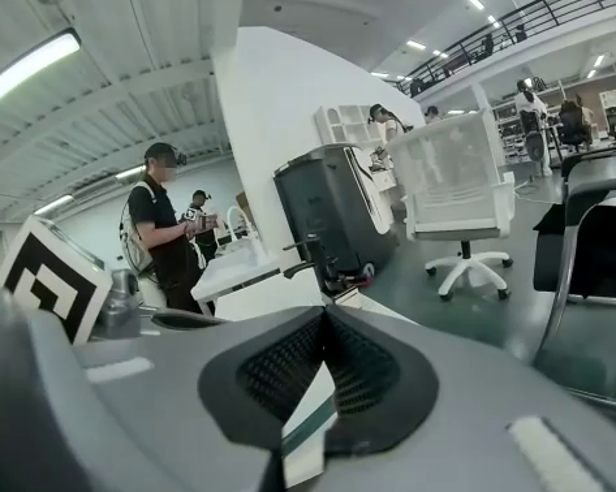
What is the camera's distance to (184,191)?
382.8cm

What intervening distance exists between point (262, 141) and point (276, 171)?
34.0cm

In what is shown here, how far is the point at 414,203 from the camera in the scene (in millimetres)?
880

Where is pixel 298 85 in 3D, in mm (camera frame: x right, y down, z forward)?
(-166, -2183, 2147)

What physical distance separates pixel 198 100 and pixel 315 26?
14.319ft

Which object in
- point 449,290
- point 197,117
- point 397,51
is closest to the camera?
point 449,290

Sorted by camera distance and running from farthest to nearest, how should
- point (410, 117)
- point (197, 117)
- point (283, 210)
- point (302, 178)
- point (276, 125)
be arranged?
point (410, 117) → point (197, 117) → point (276, 125) → point (283, 210) → point (302, 178)

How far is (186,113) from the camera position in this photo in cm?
237.7

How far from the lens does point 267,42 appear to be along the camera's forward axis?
6.164ft

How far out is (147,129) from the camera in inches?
90.51

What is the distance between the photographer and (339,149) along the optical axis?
4.093 feet

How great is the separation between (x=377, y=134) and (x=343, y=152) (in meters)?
1.902

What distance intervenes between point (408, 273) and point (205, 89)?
10.368 ft

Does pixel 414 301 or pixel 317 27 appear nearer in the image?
pixel 414 301

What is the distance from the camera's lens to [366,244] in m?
1.393

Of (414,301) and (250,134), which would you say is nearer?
(414,301)

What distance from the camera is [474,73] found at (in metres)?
2.416

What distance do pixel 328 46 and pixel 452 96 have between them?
4.003m

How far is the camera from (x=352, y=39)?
12.498 feet

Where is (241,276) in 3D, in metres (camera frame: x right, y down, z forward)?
(-0.326, 0.155, 0.965)

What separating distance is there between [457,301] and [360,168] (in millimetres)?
1084

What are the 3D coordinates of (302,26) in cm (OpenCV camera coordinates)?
(-28.0, -573.7, 327.7)

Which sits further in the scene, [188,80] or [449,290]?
[188,80]
